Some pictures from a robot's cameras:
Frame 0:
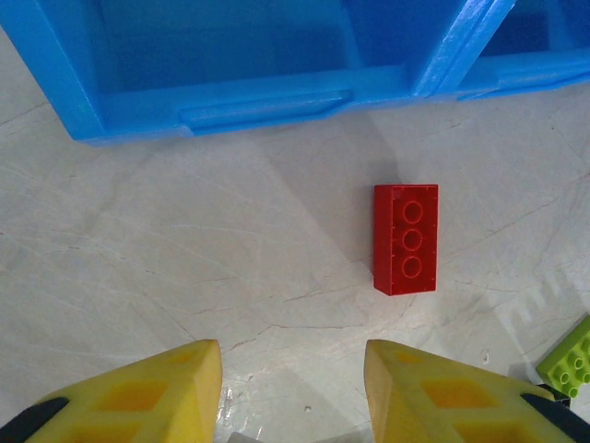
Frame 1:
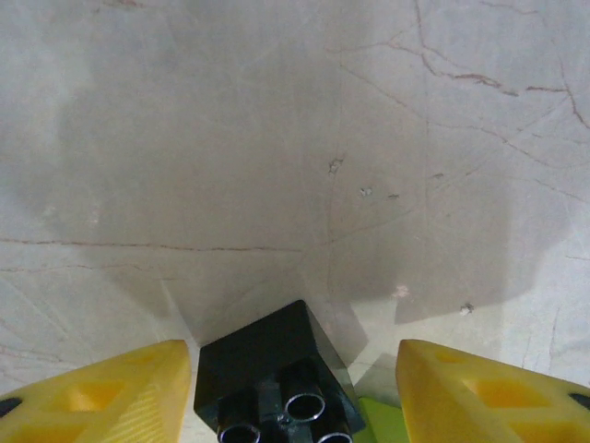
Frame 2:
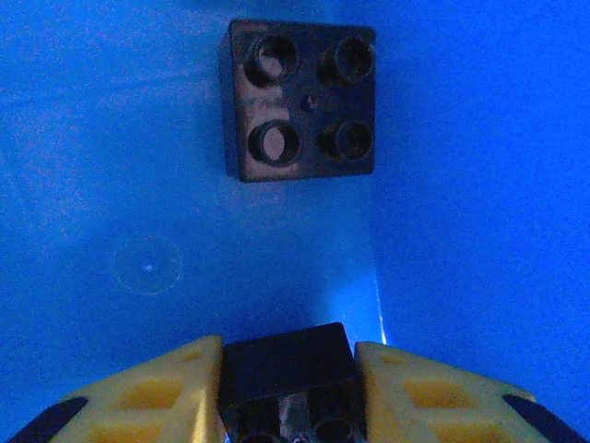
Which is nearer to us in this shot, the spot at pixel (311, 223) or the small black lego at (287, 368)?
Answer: small black lego at (287, 368)
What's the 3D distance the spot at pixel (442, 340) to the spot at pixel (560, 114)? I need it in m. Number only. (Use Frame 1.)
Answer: 0.067
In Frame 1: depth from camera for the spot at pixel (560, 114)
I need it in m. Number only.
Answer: 0.083
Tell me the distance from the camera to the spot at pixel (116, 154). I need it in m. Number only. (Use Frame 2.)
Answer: 0.084
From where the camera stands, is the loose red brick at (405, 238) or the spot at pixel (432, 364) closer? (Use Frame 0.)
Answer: spot at pixel (432, 364)
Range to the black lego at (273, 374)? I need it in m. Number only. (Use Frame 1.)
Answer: 0.078
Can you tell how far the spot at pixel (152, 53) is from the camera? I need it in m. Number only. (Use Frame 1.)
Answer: 0.067
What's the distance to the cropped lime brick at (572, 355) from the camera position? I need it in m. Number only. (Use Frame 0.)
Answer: 0.270
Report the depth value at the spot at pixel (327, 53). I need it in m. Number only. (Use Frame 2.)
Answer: 0.077
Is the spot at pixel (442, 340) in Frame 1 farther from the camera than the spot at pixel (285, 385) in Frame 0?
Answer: nope
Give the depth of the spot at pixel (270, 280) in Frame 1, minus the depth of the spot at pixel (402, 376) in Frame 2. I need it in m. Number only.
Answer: 0.021
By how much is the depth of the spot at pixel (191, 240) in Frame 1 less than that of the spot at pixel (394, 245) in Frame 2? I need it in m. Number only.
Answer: 0.020
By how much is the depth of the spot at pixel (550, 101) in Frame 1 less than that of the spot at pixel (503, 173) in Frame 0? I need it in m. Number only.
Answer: 0.168
